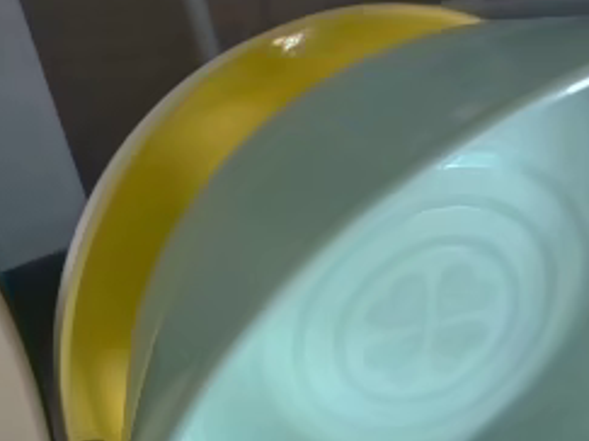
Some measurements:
Point <532, 398> and point <136, 119>: which is further from the camera?

That would be point <136, 119>.

Please report the distance between the lens and point <430, 347>.

I'd say 5.4 in.

Say the depth of point <464, 258>.

It's 5.1 in away.

Need depth of point <204, 144> from the camera.

The depth is 5.6 in.

Tell me how far into the scene point <287, 350> sits, measured from the camera.

I'd say 4.9 in.

